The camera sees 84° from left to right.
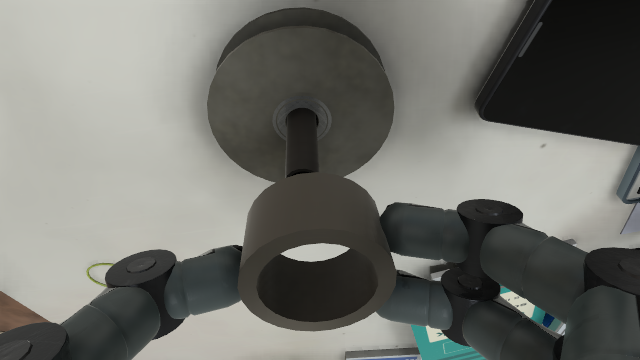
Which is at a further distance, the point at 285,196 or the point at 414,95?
the point at 414,95

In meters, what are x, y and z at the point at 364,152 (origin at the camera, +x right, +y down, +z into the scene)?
(0.021, -0.013, 0.165)

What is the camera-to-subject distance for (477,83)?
16.5 cm

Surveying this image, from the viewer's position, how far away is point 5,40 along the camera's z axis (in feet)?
0.46

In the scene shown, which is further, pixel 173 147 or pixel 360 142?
pixel 173 147

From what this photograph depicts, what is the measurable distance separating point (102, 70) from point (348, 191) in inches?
4.84

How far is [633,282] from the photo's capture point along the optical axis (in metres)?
0.06

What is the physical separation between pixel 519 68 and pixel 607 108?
0.05m

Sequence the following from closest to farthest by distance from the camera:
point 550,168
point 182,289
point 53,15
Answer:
point 182,289
point 53,15
point 550,168

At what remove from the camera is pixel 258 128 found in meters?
0.15

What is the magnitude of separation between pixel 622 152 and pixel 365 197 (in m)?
0.18

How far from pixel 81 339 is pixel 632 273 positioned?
4.31 inches

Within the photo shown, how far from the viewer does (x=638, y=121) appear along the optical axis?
0.17 metres

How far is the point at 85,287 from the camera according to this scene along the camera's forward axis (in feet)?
0.90

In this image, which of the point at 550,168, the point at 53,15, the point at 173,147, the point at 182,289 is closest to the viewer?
the point at 182,289

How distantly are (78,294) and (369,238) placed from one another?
0.945 feet

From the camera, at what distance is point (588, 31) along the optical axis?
0.14 meters

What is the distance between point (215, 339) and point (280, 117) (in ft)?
0.95

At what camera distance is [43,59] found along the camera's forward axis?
0.482ft

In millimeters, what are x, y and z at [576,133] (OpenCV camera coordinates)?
(123, -22, 171)

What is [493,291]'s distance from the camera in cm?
9.9

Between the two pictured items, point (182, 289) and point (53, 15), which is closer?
point (182, 289)

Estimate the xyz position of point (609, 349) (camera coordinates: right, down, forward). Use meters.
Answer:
(0.041, 0.024, 0.050)
